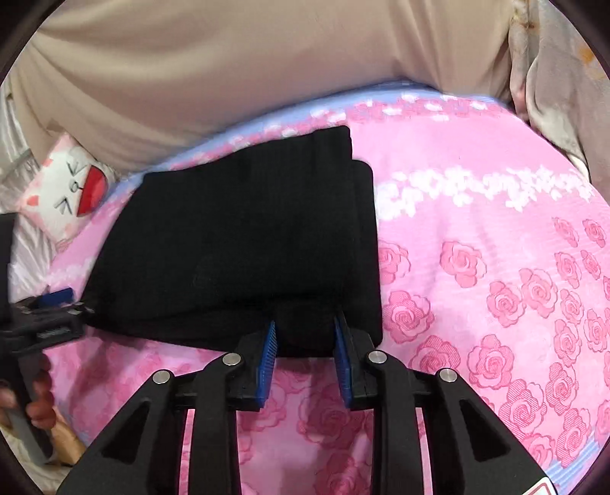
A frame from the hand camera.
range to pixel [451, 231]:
15.4 centimeters.
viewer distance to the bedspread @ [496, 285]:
11.7 centimeters.
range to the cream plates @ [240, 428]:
Can't see any cream plates.
